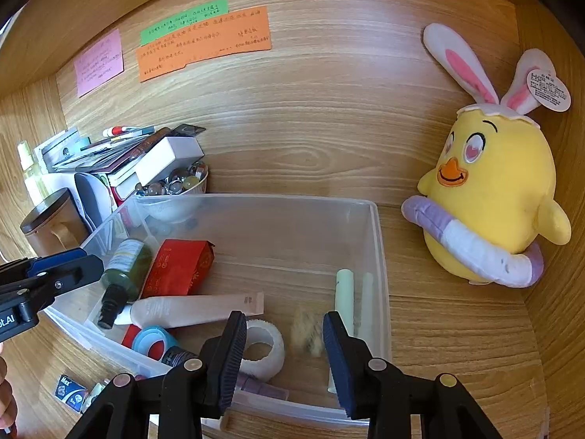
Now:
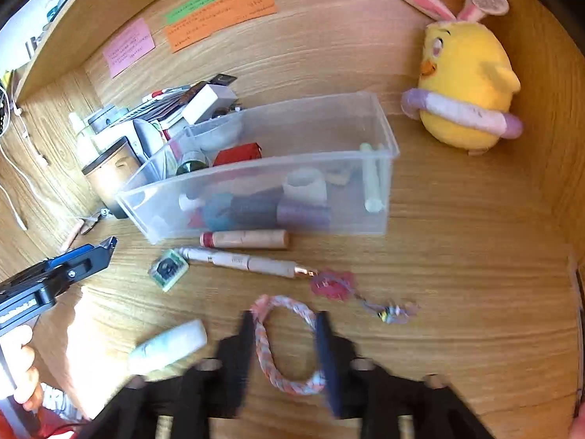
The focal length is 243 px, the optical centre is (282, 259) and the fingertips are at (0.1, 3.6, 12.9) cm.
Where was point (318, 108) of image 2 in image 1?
[298, 209]
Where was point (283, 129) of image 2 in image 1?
[249, 220]
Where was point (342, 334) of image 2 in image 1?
out of view
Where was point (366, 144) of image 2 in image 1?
[347, 272]
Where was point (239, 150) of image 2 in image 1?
[188, 245]
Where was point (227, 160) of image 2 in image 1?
[172, 259]
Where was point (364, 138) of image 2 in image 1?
[347, 255]
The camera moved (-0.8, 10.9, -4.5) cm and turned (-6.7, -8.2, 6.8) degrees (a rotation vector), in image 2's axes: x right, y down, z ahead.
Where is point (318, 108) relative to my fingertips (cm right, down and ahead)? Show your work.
Match in image 1: (298, 209)
Lens distortion: too large to triangulate
Depth by eye ≈ 24.0 cm
Right of the camera ≈ 4.1 cm
Down from the camera ≈ -17.5 cm
From the fingertips = (right, down, depth) - fingertips = (4.1, -17.5, 24.0) - (0.1, 3.6, 12.9) = (4.0, -21.1, 11.1) cm
Between the fingers? no
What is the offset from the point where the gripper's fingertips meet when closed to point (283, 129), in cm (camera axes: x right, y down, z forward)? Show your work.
Match in image 1: (249, 220)
Lens distortion: too large to triangulate
Depth by eye ≈ 27.2 cm
Right of the camera ≈ 0.1 cm
Down from the camera ≈ -16.2 cm
From the fingertips = (right, down, depth) - fingertips = (0.1, -16.2, 27.2) - (0.1, 3.6, 12.9) = (0.0, -19.8, 14.3) cm
Between the fingers? no
